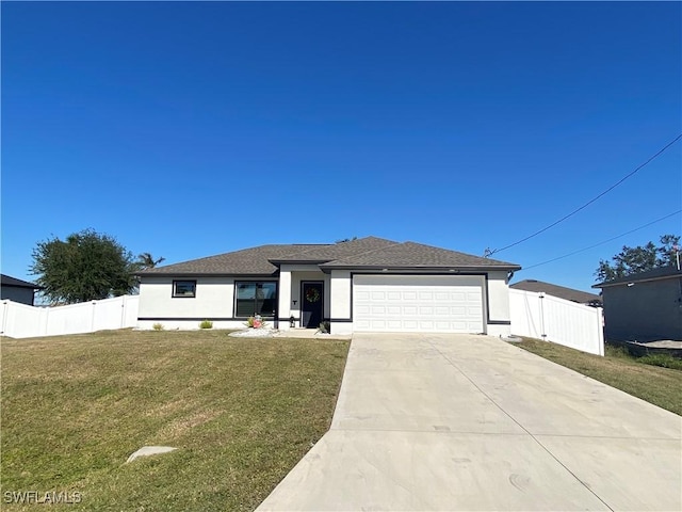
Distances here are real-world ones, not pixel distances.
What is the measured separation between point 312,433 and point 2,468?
399 cm

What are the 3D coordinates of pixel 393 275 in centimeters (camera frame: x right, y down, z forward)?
(216, 81, 1597)

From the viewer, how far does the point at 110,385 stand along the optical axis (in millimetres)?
7969

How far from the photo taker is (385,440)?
17.2 feet

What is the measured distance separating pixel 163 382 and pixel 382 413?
4766mm

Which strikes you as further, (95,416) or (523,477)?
(95,416)

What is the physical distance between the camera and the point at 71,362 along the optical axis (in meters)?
9.27

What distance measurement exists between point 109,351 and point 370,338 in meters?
7.98

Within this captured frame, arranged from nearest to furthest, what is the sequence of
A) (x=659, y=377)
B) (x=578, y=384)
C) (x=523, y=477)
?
(x=523, y=477), (x=578, y=384), (x=659, y=377)

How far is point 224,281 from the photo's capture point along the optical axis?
19.2 m

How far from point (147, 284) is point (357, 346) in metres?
12.5

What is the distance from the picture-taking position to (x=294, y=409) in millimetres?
6520

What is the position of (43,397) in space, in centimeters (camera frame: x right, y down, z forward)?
(-571, 271, 746)

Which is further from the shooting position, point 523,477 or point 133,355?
point 133,355

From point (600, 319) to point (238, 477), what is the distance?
15183mm

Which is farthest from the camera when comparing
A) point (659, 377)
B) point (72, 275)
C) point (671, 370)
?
point (72, 275)

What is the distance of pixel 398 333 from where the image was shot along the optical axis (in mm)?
15188

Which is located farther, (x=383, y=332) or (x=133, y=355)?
(x=383, y=332)

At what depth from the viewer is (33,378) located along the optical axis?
27.2 feet

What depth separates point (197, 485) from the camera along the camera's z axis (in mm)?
4008

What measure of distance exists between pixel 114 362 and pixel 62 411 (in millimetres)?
2470

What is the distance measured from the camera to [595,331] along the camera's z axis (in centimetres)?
1479

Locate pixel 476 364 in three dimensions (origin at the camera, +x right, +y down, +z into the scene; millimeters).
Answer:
(3540, 2818, 10141)
